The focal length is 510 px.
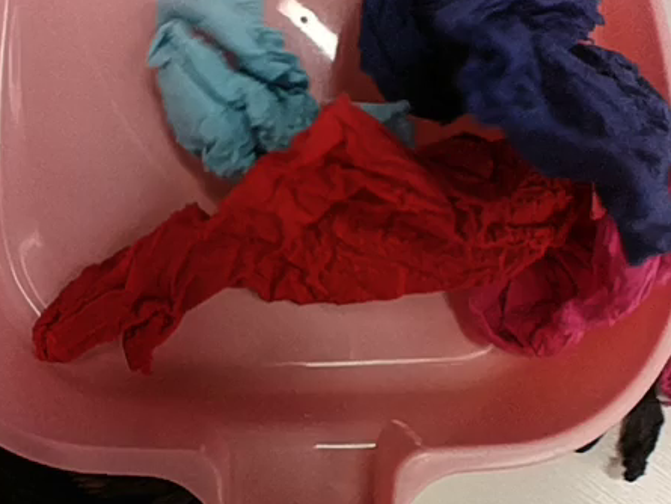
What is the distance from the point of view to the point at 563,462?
396 millimetres

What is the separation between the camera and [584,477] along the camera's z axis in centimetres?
38.6

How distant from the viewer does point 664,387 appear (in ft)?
1.27

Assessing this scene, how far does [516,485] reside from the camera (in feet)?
1.31
